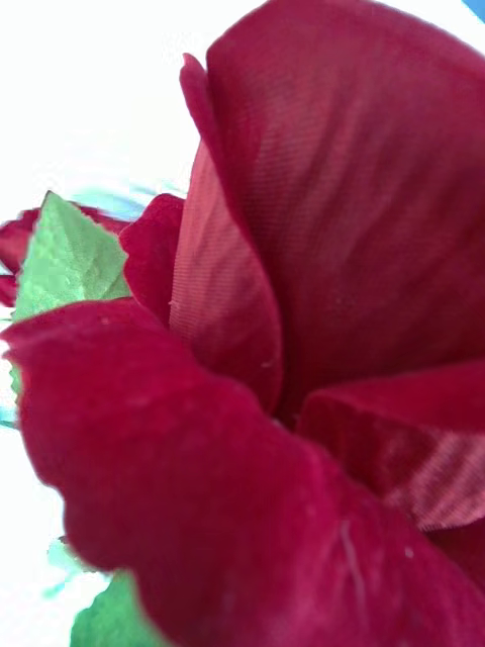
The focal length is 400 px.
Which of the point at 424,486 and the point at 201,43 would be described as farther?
the point at 201,43

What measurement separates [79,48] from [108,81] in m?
0.021

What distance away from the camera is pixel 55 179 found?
0.234 m

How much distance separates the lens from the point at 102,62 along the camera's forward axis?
0.229 metres

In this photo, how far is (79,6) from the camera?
0.218m

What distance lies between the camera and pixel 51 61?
220 millimetres

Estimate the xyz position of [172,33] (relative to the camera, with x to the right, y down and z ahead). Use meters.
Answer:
(-0.039, -0.176, 0.237)

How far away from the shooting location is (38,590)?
0.990 feet

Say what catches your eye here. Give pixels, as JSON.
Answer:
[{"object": "green leaf", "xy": [66, 263]}]

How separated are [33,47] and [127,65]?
5.0 cm

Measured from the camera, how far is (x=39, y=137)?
0.226 m

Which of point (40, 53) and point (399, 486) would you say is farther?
point (40, 53)

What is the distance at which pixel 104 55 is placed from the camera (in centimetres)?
22.8

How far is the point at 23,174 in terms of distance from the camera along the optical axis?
0.748ft

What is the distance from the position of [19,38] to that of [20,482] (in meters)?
0.274

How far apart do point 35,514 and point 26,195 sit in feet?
0.723

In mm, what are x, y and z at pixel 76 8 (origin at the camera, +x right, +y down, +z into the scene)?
(-89, -175, 218)
